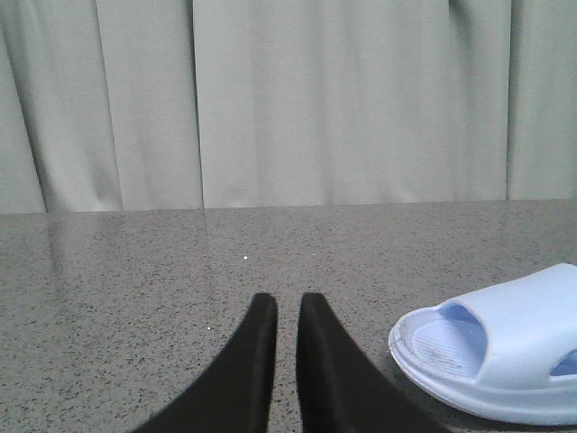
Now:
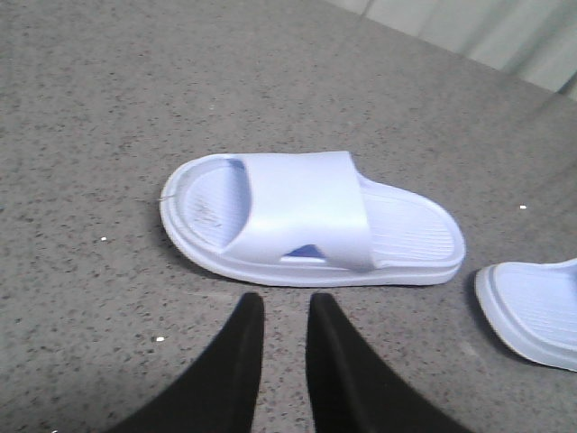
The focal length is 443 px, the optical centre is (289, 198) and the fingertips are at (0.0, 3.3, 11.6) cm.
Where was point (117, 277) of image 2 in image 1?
out of view
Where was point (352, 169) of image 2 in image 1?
out of view
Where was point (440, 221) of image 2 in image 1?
out of view
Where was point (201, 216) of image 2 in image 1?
[436, 360]
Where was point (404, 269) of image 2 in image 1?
out of view
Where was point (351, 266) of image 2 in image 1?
out of view
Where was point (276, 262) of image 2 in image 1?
[547, 385]
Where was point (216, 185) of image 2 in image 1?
[437, 335]
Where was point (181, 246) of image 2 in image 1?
[427, 384]
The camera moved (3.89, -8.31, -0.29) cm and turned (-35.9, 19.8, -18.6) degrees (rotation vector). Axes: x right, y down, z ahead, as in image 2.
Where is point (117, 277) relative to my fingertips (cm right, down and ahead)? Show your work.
Match in image 1: out of view, so can't triangulate
Depth by eye ≈ 25.5 cm
Right of the camera = (x - centre x) × depth / focal length = (117 - 289) × 25.5 / 443 = -9.9 cm
Down from the camera = (y - centre y) × depth / focal length = (277 - 198) × 25.5 / 443 = 4.5 cm
Offset = (right, down, depth) - fingertips = (-9.9, 4.5, 25.5) - (0.0, 3.3, 11.6) = (-9.9, 1.2, 13.9) cm
Would closing now pinch that exact spot? no
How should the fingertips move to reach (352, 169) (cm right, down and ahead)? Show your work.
Match in image 1: out of view, so can't triangulate
Depth by eye ≈ 30.6 cm
Right of the camera = (x - centre x) × depth / focal length = (352 - 289) × 30.6 / 443 = 4.4 cm
Down from the camera = (y - centre y) × depth / focal length = (169 - 198) × 30.6 / 443 = -2.0 cm
Offset = (right, down, depth) - fingertips = (4.4, -2.0, 30.6) - (0.0, 3.3, 11.6) = (4.4, -5.3, 19.0) cm
Would closing now pinch that exact spot? no
